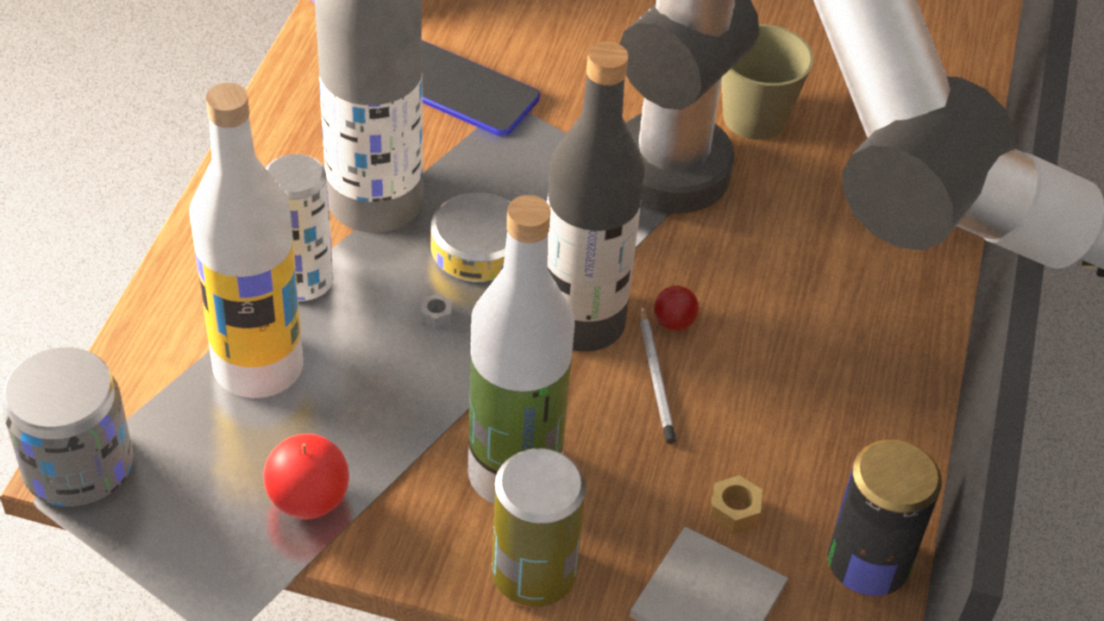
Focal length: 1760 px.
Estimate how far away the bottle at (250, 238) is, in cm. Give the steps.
Physical size ≈ 7.4 cm
Edges: (195, 245), (292, 234)
Apparent size = sqrt((292 - 195)^2 + (245 - 234)^2) = 98 px
Distance = focal length * physical size / apparent size = 1760 * 7.4 / 98 = 132.9 cm
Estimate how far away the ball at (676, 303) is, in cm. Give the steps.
Physical size ≈ 3.9 cm
Edges: (676, 285), (676, 330)
Apparent size = 330 - 285 = 45 px
Distance = focal length * physical size / apparent size = 1760 * 3.9 / 45 = 152.5 cm
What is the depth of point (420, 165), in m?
1.583
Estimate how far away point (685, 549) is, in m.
1.382
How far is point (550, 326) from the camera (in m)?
1.268
